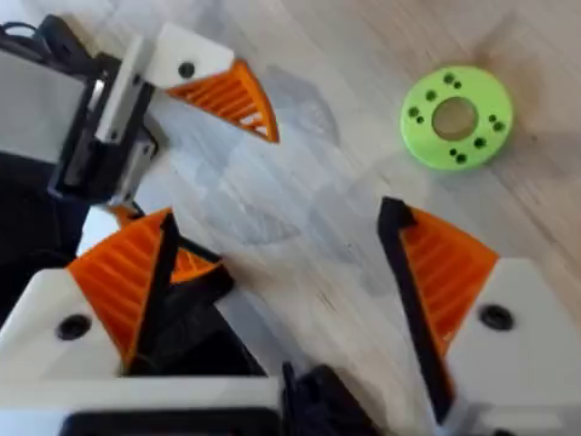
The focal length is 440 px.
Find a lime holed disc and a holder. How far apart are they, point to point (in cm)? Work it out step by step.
Lime holed disc: at (456, 116), depth ≈ 39.1 cm
Holder: at (430, 138), depth ≈ 38.6 cm
Gap in the image plane ≈ 3.2 cm
Depth gap = 39.1 - 38.6 = 0.5 cm
Total distance = √(gap in the image plane² + depth gap²) = √(3.2² + 0.5²) = 3.2 cm
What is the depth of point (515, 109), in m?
0.38
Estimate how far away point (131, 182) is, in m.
0.32
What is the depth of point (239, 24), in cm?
44.5
